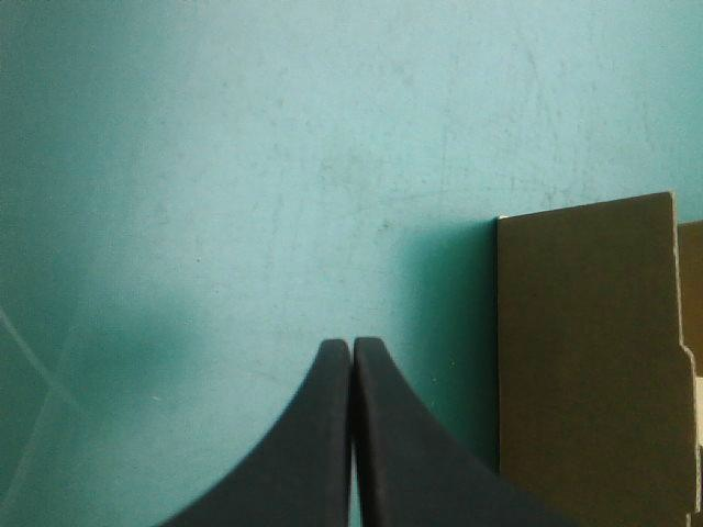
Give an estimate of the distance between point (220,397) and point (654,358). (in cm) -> 18.0
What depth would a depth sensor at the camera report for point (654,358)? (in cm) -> 22.1
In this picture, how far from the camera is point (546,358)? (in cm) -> 27.0
